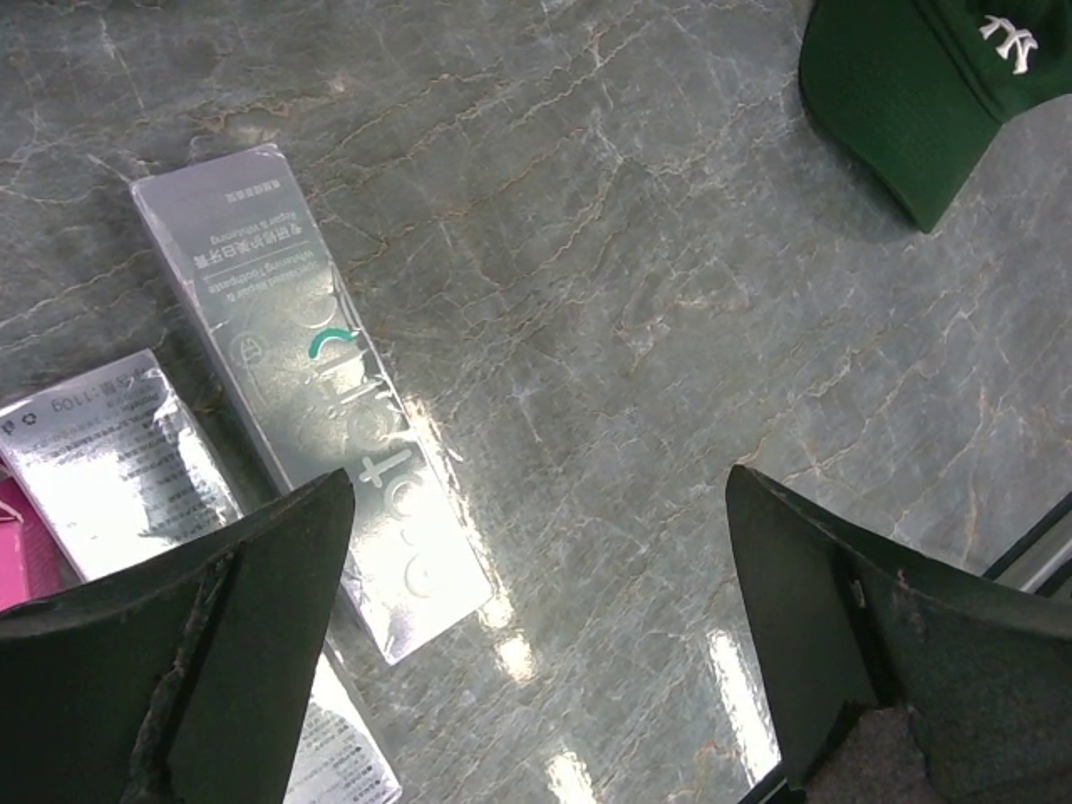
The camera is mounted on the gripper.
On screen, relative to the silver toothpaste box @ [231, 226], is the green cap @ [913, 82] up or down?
up
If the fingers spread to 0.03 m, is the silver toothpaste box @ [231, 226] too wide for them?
yes
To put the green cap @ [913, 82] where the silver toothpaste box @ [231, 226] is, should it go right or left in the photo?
left
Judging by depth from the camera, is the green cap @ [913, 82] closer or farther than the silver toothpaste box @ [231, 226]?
farther
